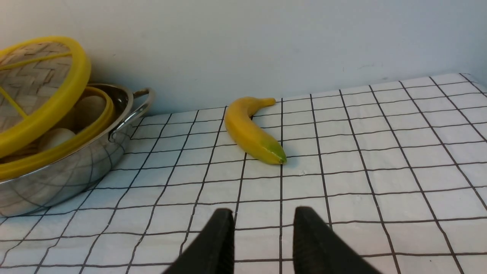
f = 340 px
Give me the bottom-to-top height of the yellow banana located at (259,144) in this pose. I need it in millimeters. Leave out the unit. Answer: 32
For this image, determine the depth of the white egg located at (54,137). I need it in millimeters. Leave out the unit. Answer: 399
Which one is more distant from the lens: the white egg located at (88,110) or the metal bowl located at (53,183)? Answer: white egg
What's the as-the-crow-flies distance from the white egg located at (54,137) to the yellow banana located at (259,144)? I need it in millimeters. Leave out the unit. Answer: 236
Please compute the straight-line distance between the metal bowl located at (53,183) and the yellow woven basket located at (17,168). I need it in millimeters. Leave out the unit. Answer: 43
